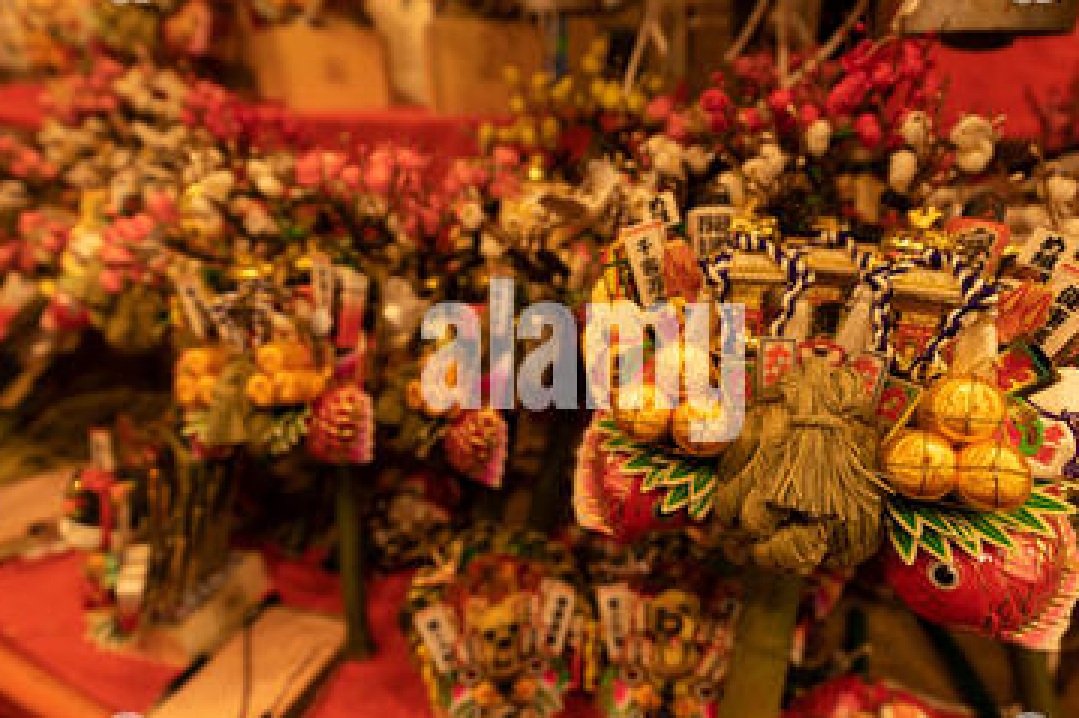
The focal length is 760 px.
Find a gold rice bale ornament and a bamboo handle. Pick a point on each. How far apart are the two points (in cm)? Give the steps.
Gold rice bale ornament: pixel (963, 410), depth ≈ 28.2 cm
Bamboo handle: pixel (752, 692), depth ≈ 39.7 cm
Difference in the image plane ≈ 15.8 cm
Depth difference = 39.7 - 28.2 = 11.5 cm
Distance = √(difference in the image plane² + depth difference²) = √(15.8² + 11.5²) = 19.5 cm
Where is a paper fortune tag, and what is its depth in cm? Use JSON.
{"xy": [1071, 307], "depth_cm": 31.5}
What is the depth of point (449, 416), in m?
0.439
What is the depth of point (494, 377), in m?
0.434
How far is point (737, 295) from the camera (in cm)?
33.1
